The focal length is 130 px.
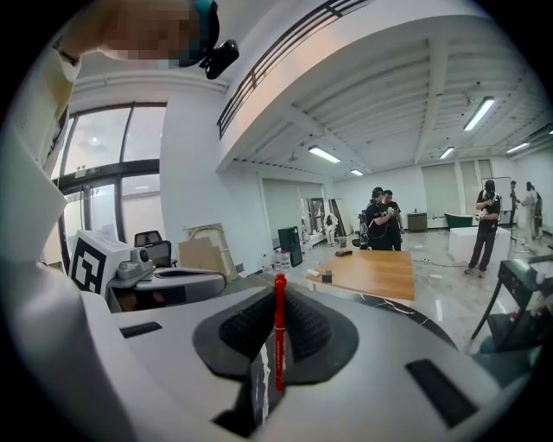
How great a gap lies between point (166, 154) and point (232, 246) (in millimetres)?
2419

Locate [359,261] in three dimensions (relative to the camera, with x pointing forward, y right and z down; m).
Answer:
(1.390, 0.972, 0.487)

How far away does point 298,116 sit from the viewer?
5.171ft

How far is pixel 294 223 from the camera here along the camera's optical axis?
4.285 m

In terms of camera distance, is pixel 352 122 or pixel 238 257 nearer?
pixel 352 122

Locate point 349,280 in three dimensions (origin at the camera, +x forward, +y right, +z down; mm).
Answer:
(1069, 665, 554)

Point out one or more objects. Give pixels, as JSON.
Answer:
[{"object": "red marker", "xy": [279, 332]}]

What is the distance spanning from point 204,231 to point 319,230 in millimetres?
4147

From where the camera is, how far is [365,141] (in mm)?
2549

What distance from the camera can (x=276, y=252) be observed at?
3335 mm

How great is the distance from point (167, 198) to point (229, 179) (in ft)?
4.621

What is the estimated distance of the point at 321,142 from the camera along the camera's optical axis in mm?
2594

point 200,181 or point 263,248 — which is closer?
point 200,181

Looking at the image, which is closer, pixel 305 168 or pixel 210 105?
pixel 210 105

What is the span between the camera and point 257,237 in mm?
3255

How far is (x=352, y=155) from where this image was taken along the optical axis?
3.306 metres

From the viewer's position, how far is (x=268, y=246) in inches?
135.88

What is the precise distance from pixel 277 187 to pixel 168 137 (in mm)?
3101
